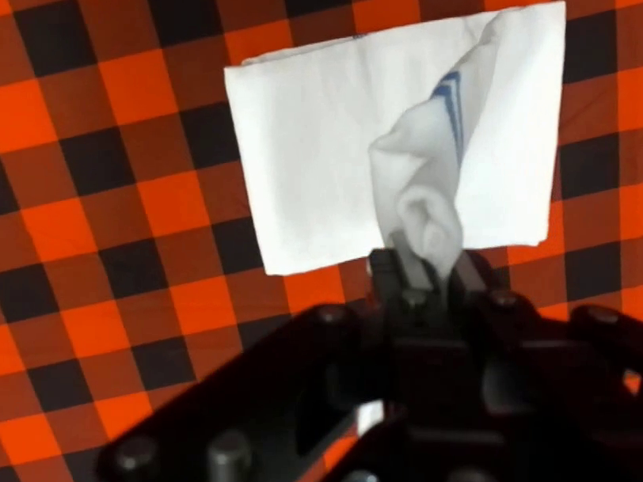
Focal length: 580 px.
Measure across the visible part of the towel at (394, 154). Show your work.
Physical size ≈ 20.6 cm
Edge pixels: (245, 182), (557, 125)
Apparent size = √((557 − 245)² + (182 − 125)²) = 317 px
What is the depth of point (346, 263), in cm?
42.0
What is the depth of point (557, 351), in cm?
10.4
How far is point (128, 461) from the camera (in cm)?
8.3
